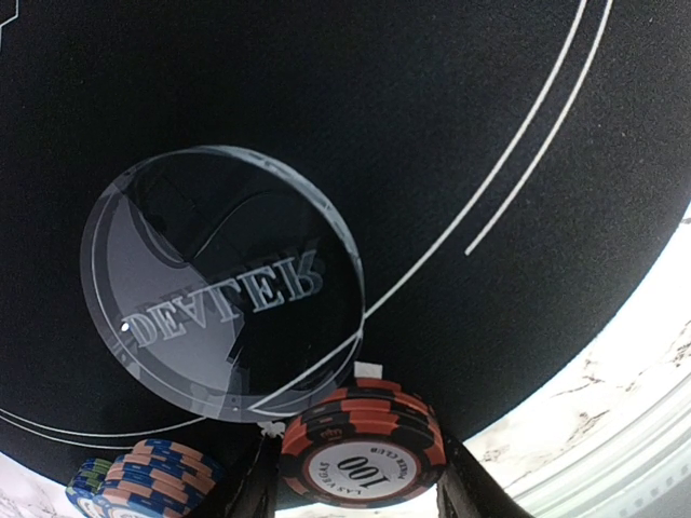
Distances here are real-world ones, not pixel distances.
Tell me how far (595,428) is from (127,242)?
14.4cm

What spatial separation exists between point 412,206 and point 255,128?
3.2cm

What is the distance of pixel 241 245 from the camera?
0.062 metres

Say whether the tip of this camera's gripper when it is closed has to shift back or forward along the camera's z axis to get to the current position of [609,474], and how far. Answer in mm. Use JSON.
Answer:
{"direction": "forward", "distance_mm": 21}

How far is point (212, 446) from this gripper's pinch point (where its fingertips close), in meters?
0.043

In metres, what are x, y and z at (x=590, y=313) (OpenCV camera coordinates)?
(0.057, 0.011, 0.075)

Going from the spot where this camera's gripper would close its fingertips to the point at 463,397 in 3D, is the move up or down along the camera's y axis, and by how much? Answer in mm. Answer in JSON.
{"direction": "up", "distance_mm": 20}

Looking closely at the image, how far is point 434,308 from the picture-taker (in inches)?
2.92

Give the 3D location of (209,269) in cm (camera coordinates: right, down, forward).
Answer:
(-2.6, 0.1, 6.3)

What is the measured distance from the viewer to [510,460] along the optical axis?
0.330ft

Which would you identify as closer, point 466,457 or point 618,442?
point 466,457

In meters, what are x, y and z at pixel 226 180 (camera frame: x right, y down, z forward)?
(-0.021, -0.014, 0.058)

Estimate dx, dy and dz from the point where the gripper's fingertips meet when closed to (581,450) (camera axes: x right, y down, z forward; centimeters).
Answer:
(8.2, 1.4, 1.0)

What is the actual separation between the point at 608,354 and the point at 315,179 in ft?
0.294

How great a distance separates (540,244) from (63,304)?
117 millimetres

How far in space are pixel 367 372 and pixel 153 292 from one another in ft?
0.163

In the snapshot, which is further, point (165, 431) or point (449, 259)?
point (165, 431)

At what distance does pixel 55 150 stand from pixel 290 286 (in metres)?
0.063

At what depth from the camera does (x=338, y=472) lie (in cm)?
7.7

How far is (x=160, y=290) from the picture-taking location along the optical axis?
6.5cm

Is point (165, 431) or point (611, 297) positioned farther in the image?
point (165, 431)

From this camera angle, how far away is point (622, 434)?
10.1 centimetres

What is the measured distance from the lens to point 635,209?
6.4 cm

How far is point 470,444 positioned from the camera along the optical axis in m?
0.096

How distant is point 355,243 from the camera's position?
2.70 inches
